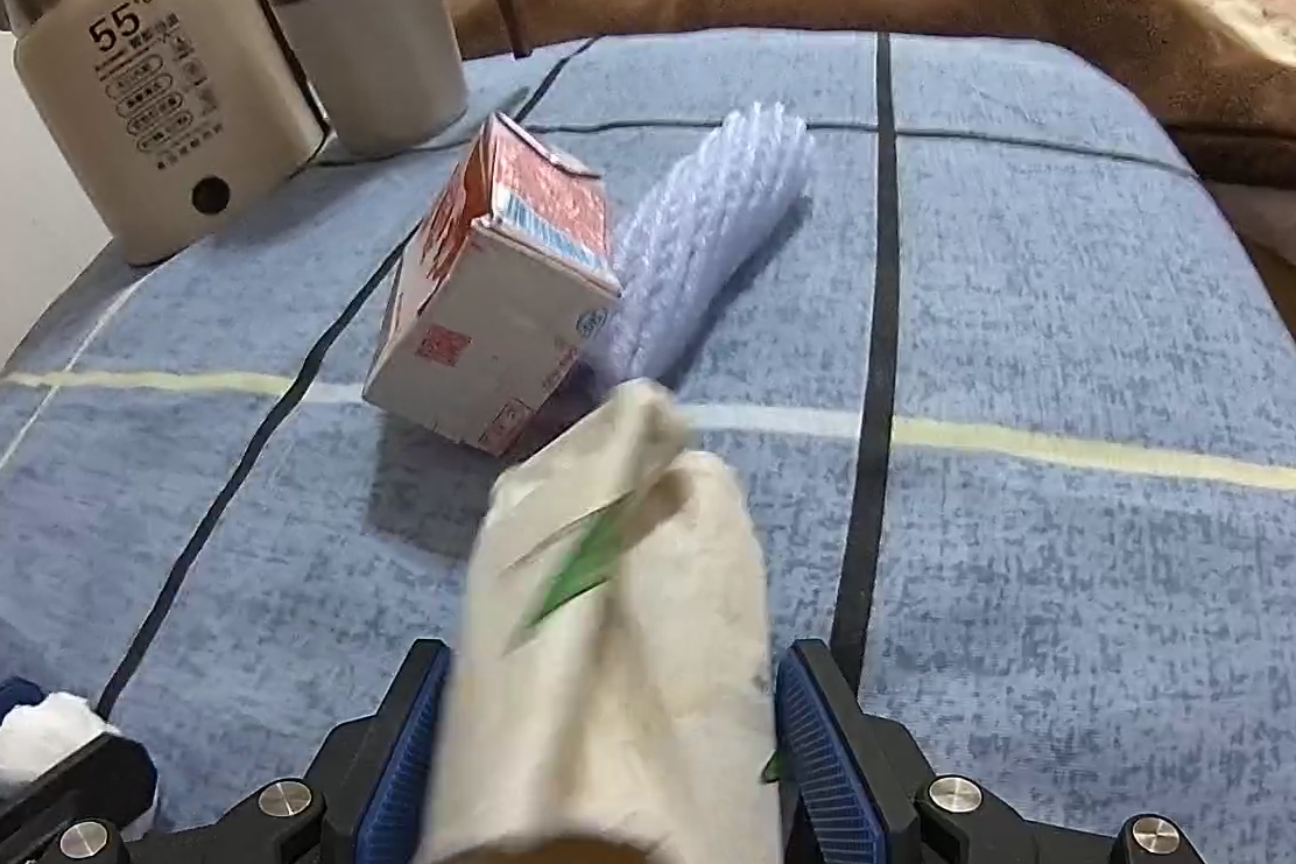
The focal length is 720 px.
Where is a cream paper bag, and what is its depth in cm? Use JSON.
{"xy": [601, 819], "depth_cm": 8.8}
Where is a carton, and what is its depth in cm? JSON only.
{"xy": [504, 282], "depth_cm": 13.0}
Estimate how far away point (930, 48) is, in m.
0.279
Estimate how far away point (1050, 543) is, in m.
0.121
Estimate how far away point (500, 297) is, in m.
0.133
